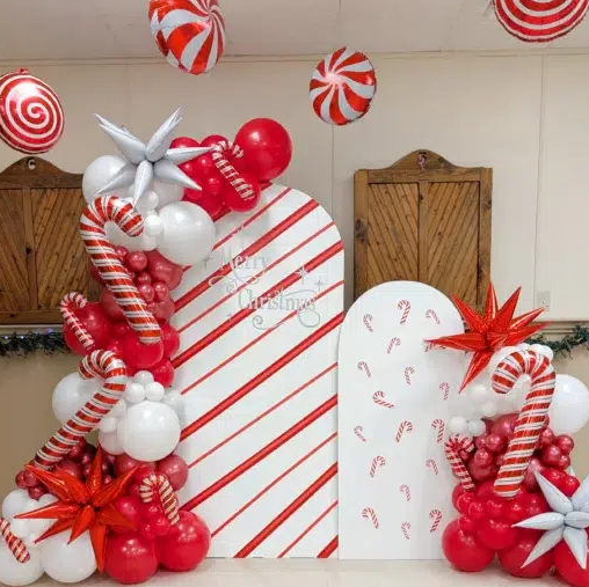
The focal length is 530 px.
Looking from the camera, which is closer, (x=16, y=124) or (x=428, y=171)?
(x=16, y=124)

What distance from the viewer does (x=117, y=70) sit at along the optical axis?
3.15 meters

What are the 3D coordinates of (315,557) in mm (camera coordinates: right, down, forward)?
(110, 1346, 2749)

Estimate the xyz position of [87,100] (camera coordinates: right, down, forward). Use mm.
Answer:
(-1244, -1166, 3171)

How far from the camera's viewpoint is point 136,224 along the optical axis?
2255 mm

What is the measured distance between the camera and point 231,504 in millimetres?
2751

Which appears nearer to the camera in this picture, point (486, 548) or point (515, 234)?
point (486, 548)

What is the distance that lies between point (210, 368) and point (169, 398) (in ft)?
0.83

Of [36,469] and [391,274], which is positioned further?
[391,274]

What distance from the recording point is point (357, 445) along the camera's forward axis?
2.70 metres

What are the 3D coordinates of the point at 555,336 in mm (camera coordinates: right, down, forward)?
(1575, 257, 3175)

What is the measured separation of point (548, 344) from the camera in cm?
311

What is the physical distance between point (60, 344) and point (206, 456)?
1142 mm

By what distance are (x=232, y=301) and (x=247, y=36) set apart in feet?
4.86

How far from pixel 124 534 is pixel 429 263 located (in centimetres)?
209

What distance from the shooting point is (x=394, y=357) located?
8.74 ft

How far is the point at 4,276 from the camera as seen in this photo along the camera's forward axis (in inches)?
124

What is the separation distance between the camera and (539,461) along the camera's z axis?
98.6 inches

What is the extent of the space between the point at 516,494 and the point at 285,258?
1.54 metres

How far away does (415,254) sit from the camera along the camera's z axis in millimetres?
3039

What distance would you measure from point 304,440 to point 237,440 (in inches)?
13.5
